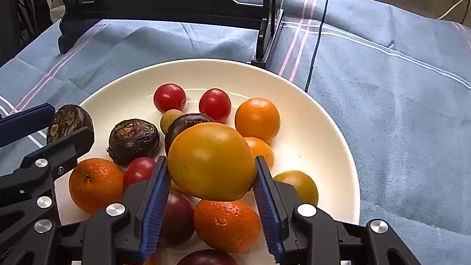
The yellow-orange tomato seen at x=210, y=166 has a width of 1.5 in.
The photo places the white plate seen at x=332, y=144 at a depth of 6.8 in.
